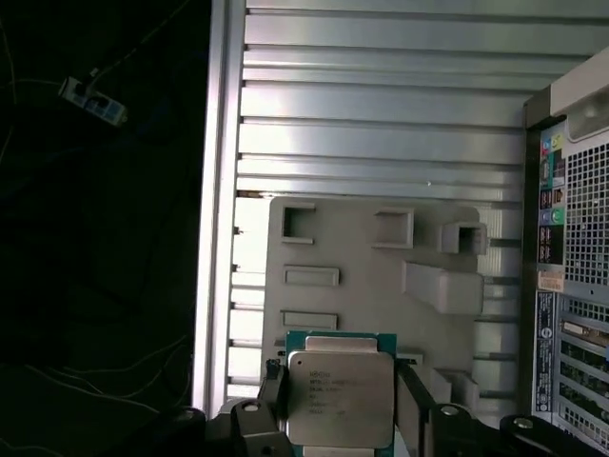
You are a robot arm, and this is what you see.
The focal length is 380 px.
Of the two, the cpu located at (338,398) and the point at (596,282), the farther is the point at (596,282).
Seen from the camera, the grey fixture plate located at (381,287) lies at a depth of 15.3 inches.
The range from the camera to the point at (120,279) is 48.7 inches.
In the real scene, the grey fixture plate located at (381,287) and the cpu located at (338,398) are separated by 9.9 inches, point to point.
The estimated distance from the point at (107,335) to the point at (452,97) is 49.8 inches.
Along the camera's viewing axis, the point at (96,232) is 48.6 inches out.
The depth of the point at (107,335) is 49.0 inches.
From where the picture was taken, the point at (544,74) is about 15.4 inches away.
